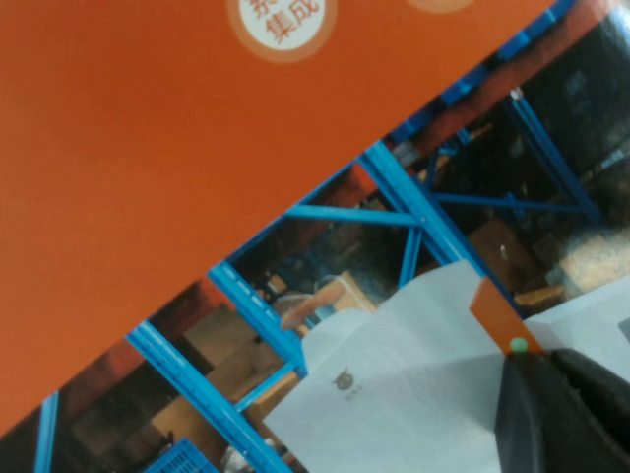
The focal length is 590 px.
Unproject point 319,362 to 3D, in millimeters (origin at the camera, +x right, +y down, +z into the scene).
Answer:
(1, 20, 98)

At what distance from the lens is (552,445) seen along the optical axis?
0.08 meters

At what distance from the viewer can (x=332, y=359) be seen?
0.323 feet

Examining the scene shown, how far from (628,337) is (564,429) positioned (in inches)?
1.22

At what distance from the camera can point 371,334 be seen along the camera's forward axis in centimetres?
9.8

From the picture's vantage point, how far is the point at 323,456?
0.10 metres

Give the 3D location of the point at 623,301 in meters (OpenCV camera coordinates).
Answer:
(0.053, 0.010, 0.101)

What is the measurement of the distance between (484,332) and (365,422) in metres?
0.03

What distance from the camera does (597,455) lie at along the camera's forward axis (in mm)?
75

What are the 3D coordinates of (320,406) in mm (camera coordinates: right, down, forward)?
(2, 27, 99)

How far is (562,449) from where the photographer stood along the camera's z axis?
3.01 inches

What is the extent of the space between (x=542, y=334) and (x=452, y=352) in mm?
16

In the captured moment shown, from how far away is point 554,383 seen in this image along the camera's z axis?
0.310 ft

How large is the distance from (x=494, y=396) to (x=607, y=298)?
2.5 cm

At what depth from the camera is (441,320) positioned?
10.0 centimetres

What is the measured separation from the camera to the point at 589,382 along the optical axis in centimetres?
9.5
